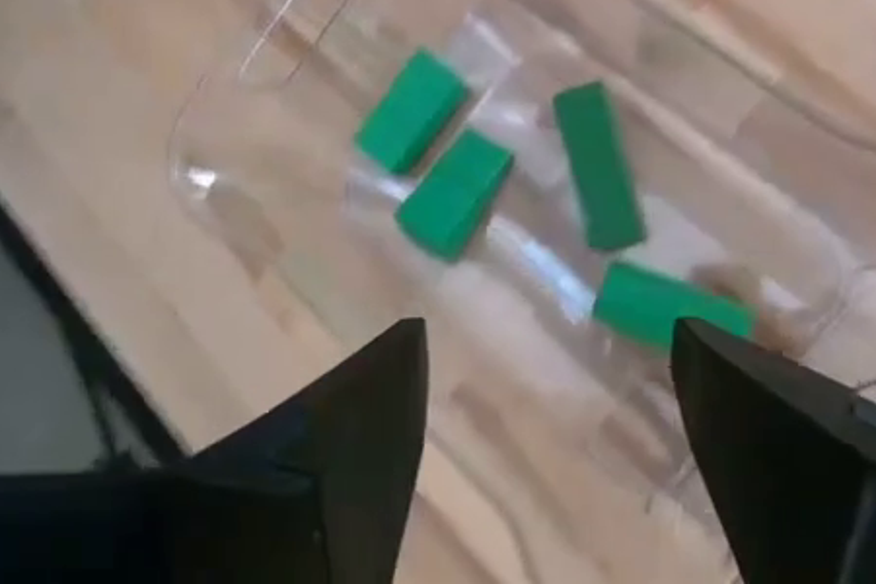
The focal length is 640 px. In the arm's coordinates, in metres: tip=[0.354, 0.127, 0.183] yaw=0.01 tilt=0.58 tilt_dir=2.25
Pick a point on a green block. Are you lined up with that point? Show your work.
Green block: pixel (429, 90)
Going straight down, the gripper lands at: (681, 309)
Gap right in the image ≈ -0.119 m
Gap up in the image ≈ 0.108 m
Image right, in the arm's axes = (cos(yaw), sin(yaw)) = (cos(0.01), sin(0.01)) = (1.000, 0.010)
Image up, in the arm's axes = (-sin(yaw), cos(yaw)) = (-0.010, 1.000)
Move = gap right × image right + gap up × image up = -0.119 × (1.000, 0.010) + 0.108 × (-0.010, 1.000) = (-0.120, 0.107) m
New position = tip + move = (0.354, 0.127) + (-0.120, 0.107) = (0.234, 0.234) m
Distance to move = √((-0.120)² + 0.107²) = 0.161 m
Lined up (within 0.02 m)? 0.161 ≥ 0.02, so no
